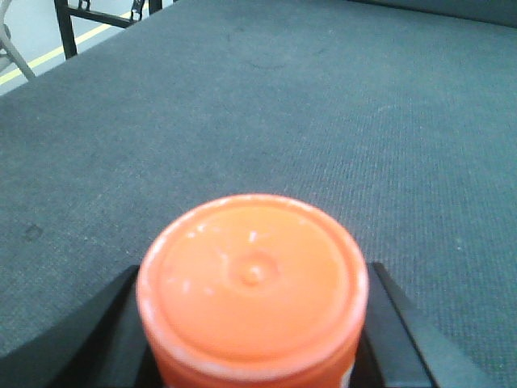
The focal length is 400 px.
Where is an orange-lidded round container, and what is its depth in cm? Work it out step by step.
Location: (252, 284)
Edges: (136, 291), (367, 291)
Size in the image = 367 - 136 = 231 px
Physical size ~ 4.4 cm
Depth = focal length * physical size / size in the image = 400 * 4.4 / 231 = 7.6 cm
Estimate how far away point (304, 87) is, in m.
0.32
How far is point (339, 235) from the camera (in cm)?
8.8
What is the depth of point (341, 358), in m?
0.07
